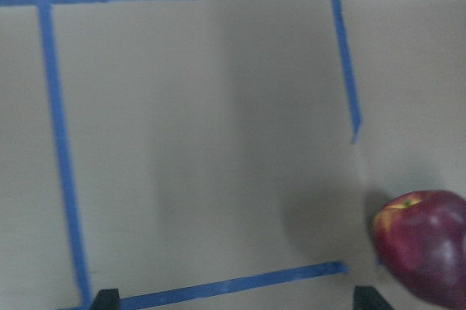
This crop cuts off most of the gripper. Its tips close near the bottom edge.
Taken left-right from the claw, the red apple is located 135 mm to the right.
In the pointing direction, the distance still to close between the jaws and the red apple is 104 mm.
